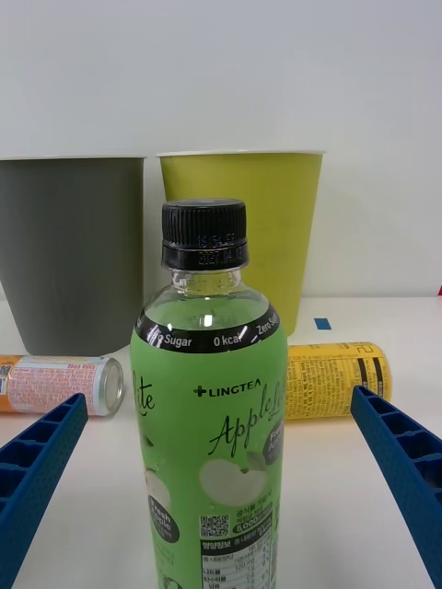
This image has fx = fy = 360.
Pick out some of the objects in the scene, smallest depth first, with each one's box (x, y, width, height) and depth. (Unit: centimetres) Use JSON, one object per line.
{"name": "green plastic bottle", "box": [131, 200, 156, 389], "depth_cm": 11.7}
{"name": "yellow can", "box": [285, 342, 106, 78], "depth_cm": 29.6}
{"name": "orange and white can", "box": [0, 355, 123, 61], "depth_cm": 31.4}
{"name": "dark gray bin", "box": [0, 157, 144, 199], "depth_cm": 36.4}
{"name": "yellow-green bin", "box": [158, 151, 165, 183], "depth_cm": 37.2}

